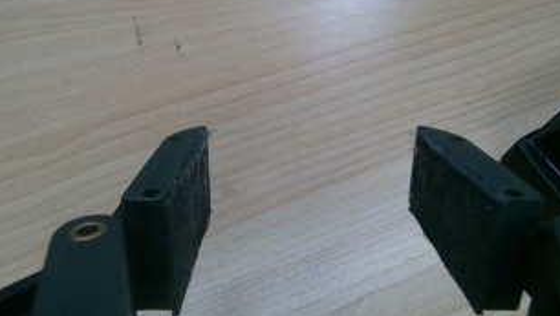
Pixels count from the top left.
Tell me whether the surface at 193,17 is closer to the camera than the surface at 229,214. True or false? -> False
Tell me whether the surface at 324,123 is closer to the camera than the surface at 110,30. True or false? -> True
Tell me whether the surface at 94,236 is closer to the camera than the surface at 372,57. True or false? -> True
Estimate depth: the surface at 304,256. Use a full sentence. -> The distance between the lens and the surface at 304,256 is 163 mm.
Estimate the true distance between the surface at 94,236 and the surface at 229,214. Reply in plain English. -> Straight-line distance, the surface at 94,236 to the surface at 229,214: 106 mm.
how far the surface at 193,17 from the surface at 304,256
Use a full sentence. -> The distance of the surface at 193,17 from the surface at 304,256 is about 164 mm.
